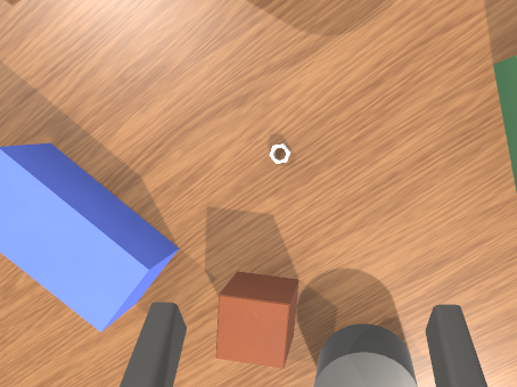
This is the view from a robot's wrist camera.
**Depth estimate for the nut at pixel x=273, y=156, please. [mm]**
The camera is 236 mm from the nut at pixel x=273, y=156.

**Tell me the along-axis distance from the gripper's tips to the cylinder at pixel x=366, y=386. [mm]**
That'd be 26 mm.

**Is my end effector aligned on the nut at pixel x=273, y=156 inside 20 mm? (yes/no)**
no

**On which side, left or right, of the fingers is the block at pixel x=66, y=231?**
Left, no doubt.

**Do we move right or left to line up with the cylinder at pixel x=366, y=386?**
It's right for the cylinder at pixel x=366, y=386.

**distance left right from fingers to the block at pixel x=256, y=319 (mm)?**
About 25 mm to the left, I think.

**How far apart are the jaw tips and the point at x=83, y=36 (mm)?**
roughly 204 mm

